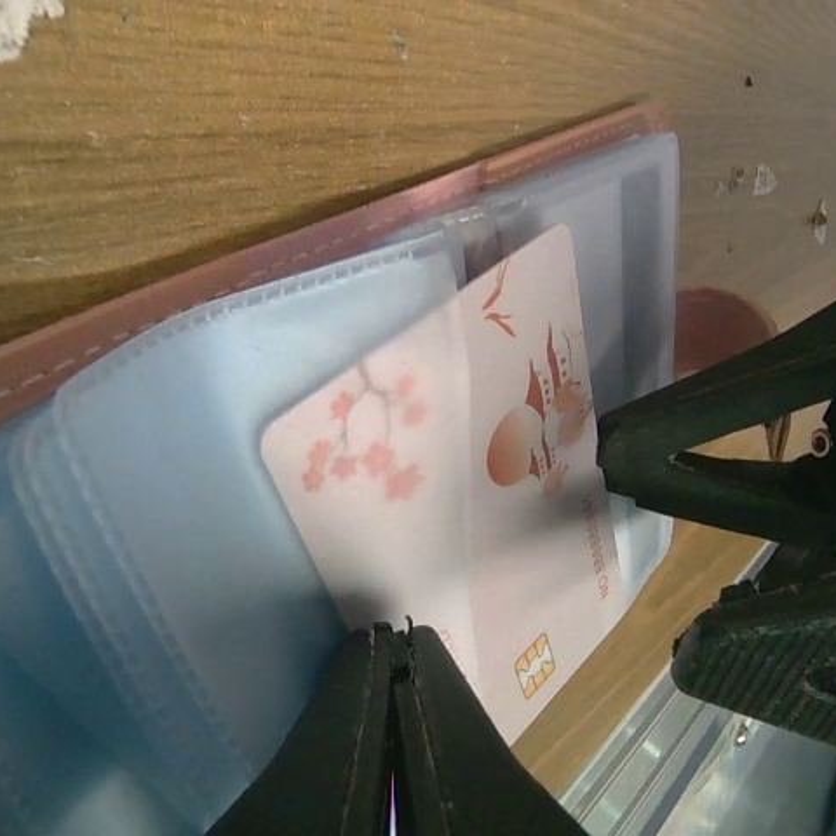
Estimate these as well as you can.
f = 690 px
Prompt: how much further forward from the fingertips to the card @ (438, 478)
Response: Approximately 11 mm

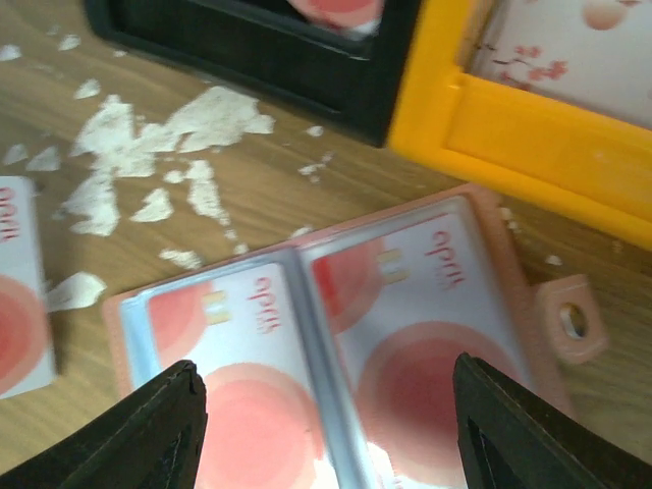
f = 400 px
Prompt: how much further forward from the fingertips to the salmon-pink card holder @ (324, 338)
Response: Approximately 43 mm

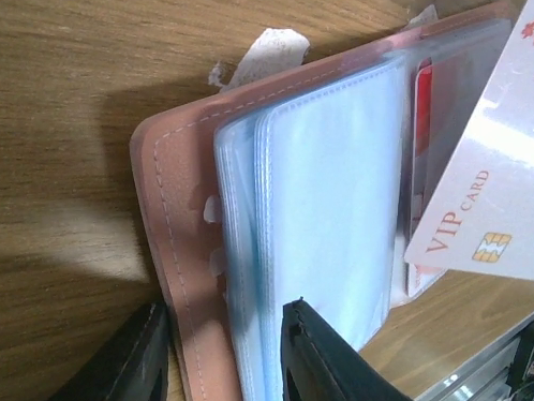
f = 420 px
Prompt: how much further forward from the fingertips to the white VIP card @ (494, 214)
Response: Approximately 40 mm

